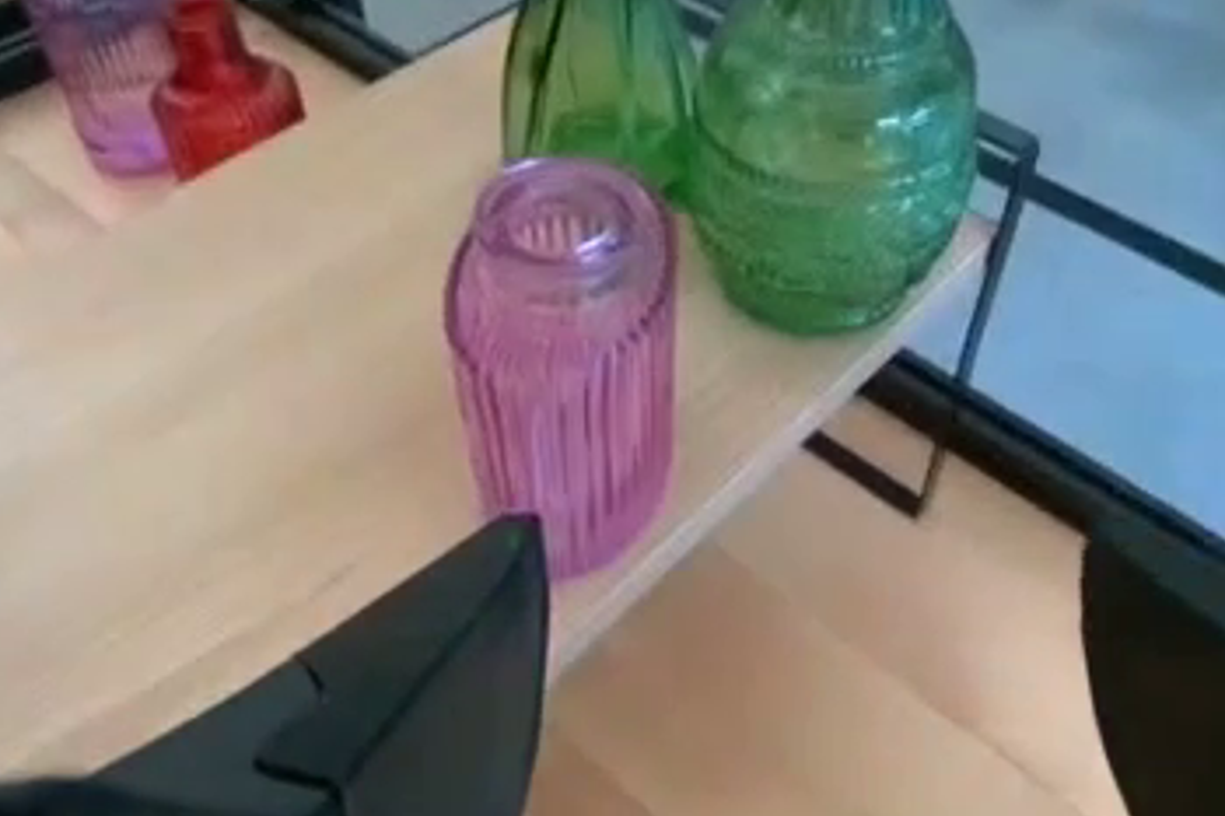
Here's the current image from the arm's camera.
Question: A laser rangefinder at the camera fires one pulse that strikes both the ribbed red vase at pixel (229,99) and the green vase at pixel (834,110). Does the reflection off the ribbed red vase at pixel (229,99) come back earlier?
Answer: no

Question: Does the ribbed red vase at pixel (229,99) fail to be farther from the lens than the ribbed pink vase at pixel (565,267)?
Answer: no

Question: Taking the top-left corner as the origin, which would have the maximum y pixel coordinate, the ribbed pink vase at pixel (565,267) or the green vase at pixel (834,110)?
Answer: the ribbed pink vase

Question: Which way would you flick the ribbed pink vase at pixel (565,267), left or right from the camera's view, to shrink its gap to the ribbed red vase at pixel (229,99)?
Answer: left

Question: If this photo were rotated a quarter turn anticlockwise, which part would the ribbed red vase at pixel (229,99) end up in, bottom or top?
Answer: bottom

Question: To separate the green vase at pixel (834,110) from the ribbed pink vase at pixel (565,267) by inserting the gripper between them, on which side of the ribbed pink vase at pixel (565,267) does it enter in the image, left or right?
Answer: right

